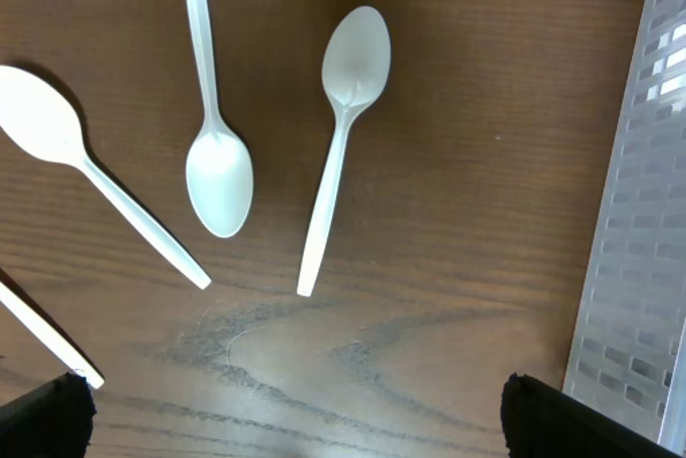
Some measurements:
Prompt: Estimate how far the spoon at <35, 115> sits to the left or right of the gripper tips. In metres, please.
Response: Left: 0.146 metres.

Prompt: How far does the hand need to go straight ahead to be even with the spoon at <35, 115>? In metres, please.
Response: 0.183 metres.

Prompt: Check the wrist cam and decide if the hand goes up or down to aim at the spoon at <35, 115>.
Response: Up.

